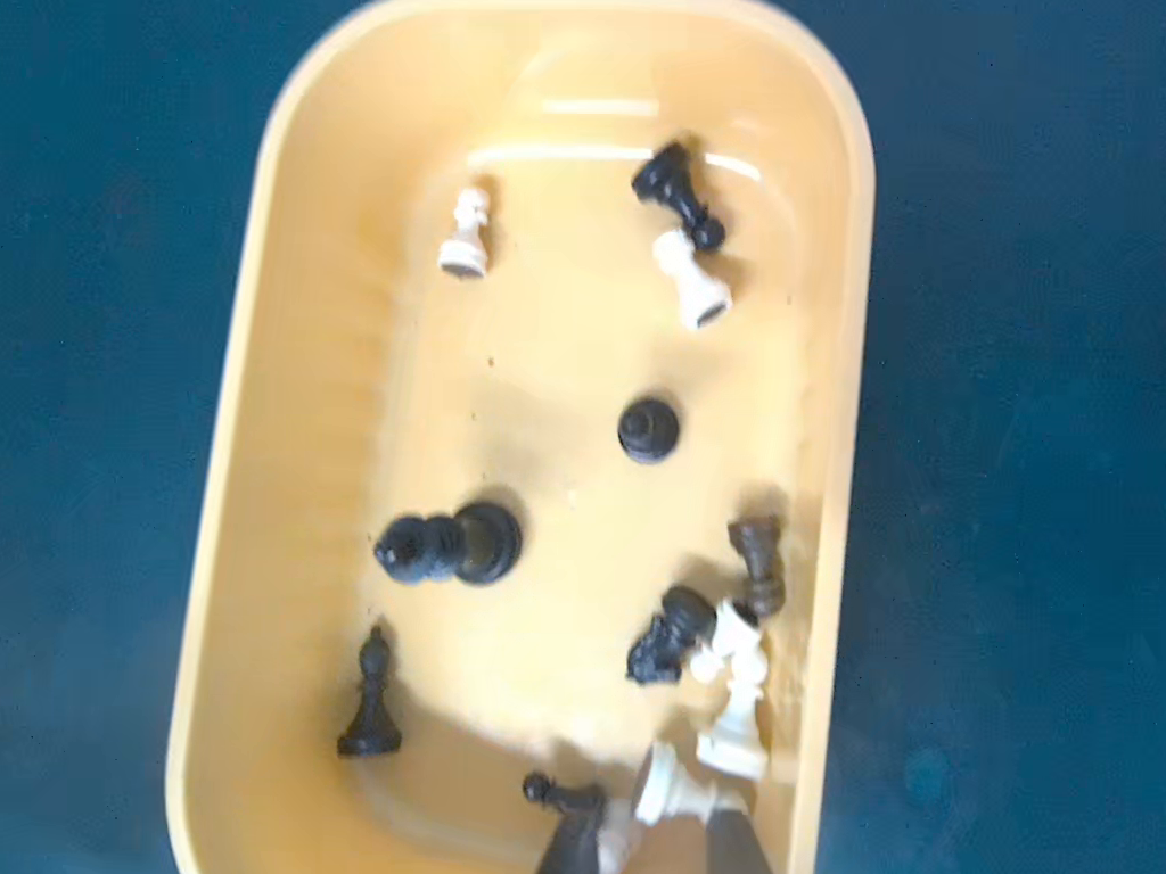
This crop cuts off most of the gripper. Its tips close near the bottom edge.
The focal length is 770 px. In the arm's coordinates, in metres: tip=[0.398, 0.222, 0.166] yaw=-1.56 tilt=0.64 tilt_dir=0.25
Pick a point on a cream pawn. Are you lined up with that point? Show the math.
Cream pawn: at (673, 786)
Going straight down, the gripper lands at: (711, 684)
Gap right in the picture ≈ -0.010 m
Gap up in the picture ≈ -0.027 m
Picture right, in the arm's axes = (cos(yaw), sin(yaw)) = (cos(-1.56), sin(-1.56)) = (0.011, -1.000)
Picture up, in the arm's axes = (-sin(yaw), cos(yaw)) = (1.000, 0.011)
Move = gap right × picture right + gap up × picture up = -0.010 × (0.011, -1.000) + (-0.027) × (1.000, 0.011) = (-0.027, 0.010) m
Goal = tip + move = (0.398, 0.222) + (-0.027, 0.010) = (0.371, 0.232) m
Distance to move = √((-0.027)² + 0.010²) = 0.029 m
Lined up (within 0.02 m)? 0.029 ≥ 0.02, so no
